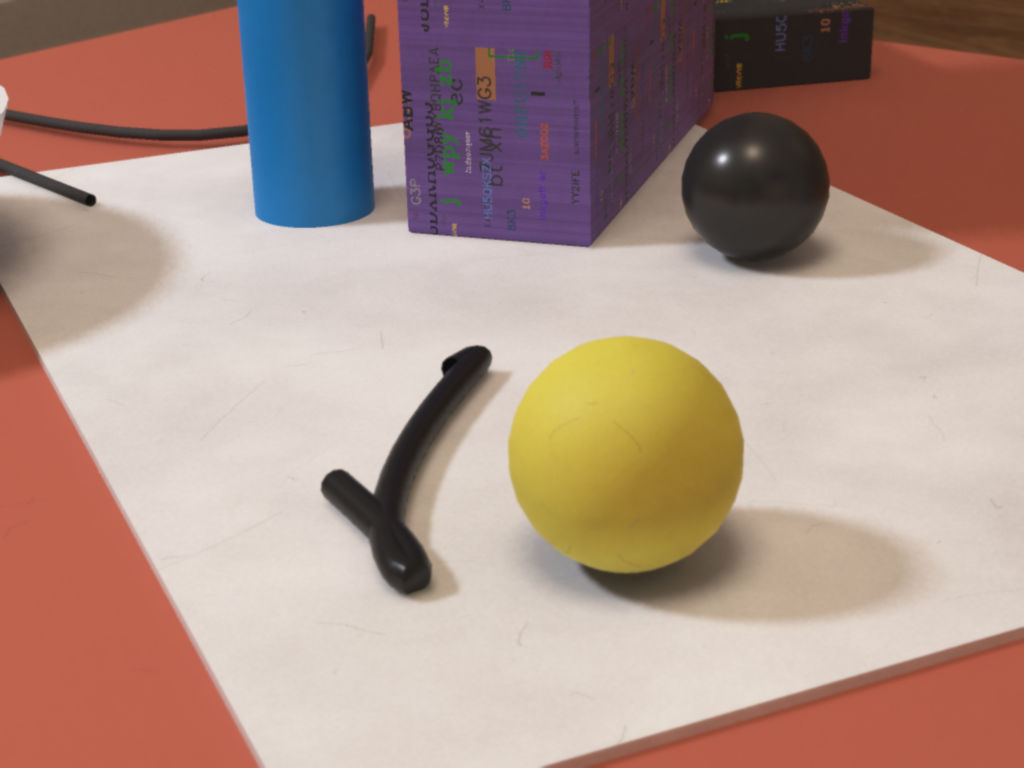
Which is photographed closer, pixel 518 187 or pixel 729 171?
pixel 729 171

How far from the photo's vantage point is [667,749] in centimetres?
27.4

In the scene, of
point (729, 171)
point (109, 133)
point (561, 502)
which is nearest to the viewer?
point (561, 502)

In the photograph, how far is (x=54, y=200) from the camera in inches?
21.40

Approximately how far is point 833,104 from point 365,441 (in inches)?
12.80

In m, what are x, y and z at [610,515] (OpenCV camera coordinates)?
(0.017, 0.022, 0.298)

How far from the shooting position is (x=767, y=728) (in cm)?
27.8

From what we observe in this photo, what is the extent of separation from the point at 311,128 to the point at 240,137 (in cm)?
12.3

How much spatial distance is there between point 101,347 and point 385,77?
294 mm

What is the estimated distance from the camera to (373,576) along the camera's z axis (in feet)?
1.054

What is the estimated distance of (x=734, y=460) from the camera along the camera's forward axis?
306 millimetres

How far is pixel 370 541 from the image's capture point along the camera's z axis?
0.325 meters

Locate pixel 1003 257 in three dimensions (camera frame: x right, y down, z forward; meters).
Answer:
(0.136, -0.035, 0.482)

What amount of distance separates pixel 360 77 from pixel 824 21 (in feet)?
0.751

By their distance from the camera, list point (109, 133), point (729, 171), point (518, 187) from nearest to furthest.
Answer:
point (729, 171)
point (518, 187)
point (109, 133)

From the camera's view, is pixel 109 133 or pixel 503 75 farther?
pixel 109 133

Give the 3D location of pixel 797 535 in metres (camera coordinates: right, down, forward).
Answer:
(0.054, 0.029, 0.332)

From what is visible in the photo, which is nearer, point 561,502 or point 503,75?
point 561,502

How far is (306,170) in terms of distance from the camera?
0.505 meters

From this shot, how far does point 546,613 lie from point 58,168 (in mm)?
339

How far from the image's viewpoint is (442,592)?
0.315 metres

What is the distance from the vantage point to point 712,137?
462mm

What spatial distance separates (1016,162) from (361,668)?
1.159 ft
